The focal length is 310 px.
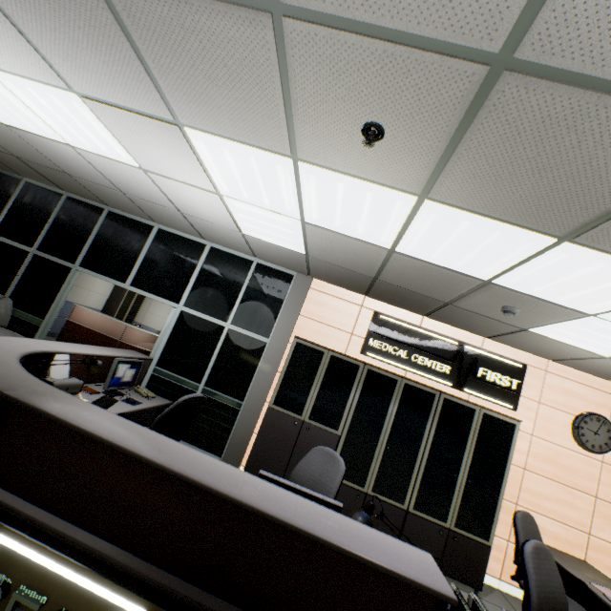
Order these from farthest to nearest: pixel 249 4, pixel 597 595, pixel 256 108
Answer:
pixel 597 595 → pixel 256 108 → pixel 249 4

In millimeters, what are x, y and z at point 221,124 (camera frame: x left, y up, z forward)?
(622, 1347, 2275)

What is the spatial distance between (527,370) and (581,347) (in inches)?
42.7

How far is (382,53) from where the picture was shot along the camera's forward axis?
4.56 ft

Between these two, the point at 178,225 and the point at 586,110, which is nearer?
the point at 586,110

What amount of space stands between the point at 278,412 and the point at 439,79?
399cm

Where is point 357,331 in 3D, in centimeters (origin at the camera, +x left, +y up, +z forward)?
(-86, -43, 504)

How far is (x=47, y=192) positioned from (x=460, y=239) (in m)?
7.35

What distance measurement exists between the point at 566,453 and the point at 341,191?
513cm

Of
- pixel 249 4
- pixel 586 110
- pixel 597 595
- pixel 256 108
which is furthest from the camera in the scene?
pixel 597 595

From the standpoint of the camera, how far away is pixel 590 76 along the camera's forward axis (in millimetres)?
1200

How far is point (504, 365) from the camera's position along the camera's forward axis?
476 cm

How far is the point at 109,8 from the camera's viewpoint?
5.55 feet

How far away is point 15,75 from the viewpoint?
270 cm

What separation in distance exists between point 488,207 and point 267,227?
2491 mm

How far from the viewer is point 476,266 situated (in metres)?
2.88

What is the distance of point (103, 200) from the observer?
543cm

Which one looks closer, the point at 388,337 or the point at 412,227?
the point at 412,227

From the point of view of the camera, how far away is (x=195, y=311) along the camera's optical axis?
5250 mm

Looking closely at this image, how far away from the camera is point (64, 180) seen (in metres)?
5.20

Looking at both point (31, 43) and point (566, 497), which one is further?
point (566, 497)

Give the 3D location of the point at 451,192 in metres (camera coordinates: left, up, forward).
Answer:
(-0.98, 0.77, 2.07)

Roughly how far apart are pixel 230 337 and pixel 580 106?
15.6 ft
